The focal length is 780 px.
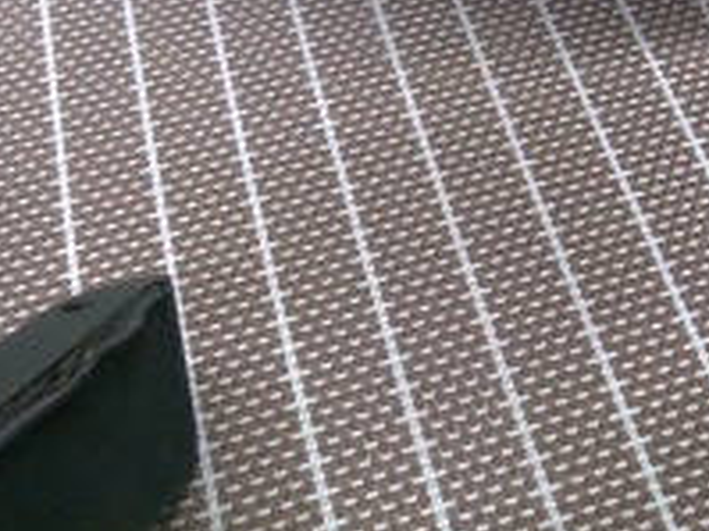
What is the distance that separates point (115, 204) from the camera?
119 mm

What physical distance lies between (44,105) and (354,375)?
0.066 meters

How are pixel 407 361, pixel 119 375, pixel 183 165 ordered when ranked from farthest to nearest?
1. pixel 183 165
2. pixel 407 361
3. pixel 119 375

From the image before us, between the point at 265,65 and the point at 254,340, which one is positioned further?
the point at 265,65

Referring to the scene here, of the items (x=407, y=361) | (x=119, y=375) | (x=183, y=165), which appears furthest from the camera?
(x=183, y=165)

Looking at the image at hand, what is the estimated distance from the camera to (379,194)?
0.369 feet

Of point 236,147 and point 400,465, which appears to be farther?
point 236,147

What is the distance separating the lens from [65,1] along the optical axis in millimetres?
139

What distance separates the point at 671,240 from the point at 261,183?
0.059 m

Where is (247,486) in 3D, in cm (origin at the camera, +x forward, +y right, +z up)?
(9.6, -1.2, -2.7)

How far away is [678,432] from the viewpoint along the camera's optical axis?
0.089 m

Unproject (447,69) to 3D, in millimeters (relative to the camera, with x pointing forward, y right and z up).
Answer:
(121, 15, 30)

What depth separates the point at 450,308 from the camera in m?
0.102

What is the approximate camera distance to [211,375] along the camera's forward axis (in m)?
0.104

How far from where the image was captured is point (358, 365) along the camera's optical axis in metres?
0.101

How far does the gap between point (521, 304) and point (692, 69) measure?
0.159ft

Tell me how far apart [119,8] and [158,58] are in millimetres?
13

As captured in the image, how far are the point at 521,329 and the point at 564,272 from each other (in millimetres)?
10

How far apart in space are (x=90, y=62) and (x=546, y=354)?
8.4 centimetres

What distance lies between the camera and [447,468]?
92 millimetres

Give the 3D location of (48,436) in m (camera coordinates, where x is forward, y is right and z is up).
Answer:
(0.069, -0.025, -0.014)

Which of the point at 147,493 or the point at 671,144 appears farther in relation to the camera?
the point at 671,144

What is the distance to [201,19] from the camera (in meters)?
0.133
